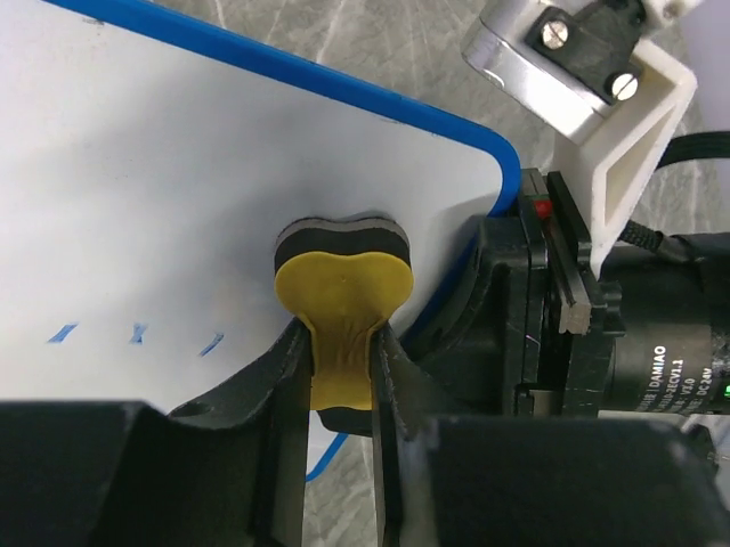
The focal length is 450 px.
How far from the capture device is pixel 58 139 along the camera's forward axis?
0.341 ft

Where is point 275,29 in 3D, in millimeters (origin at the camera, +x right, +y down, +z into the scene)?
(-47, -134, 239)

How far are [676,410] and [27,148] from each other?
0.194 meters

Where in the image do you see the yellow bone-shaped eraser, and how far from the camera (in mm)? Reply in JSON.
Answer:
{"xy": [340, 291], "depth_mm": 127}

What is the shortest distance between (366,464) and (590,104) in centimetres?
25.1

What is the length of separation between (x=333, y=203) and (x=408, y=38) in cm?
19.9

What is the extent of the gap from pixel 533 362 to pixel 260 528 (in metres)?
0.095

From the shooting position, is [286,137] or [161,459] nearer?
[161,459]

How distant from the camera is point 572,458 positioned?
3.5 centimetres

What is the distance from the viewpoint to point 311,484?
272 mm

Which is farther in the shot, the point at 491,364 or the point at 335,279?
the point at 491,364

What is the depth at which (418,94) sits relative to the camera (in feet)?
0.923

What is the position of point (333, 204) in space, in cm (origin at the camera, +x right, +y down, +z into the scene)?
(-0.8, -2.0, 12.7)

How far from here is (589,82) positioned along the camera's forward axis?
10.2cm

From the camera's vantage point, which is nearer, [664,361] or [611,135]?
[611,135]

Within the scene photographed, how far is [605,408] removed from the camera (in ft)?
0.467

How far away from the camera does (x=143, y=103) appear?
10.3 cm

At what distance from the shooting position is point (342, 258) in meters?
0.117
